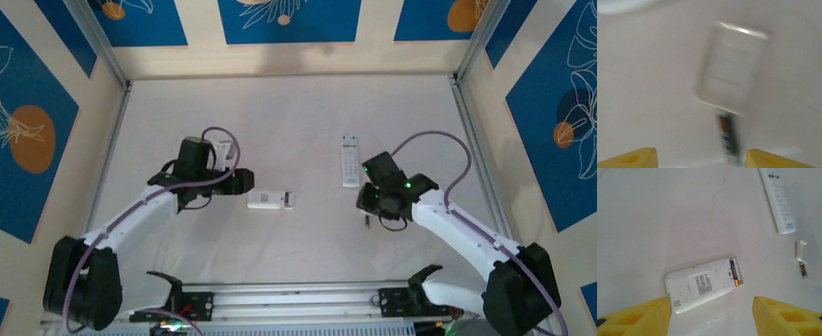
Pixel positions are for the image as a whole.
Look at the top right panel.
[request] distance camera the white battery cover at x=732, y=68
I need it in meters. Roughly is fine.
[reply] Its depth is about 0.16 m.
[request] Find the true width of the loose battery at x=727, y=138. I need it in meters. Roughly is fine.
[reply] The loose battery at x=727, y=138: about 0.01 m.
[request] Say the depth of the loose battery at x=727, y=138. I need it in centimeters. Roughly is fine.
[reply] About 16 cm.
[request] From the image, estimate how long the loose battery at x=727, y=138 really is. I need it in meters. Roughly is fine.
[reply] Probably 0.04 m.
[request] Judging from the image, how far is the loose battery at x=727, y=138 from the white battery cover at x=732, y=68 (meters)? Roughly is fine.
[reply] Roughly 0.05 m.
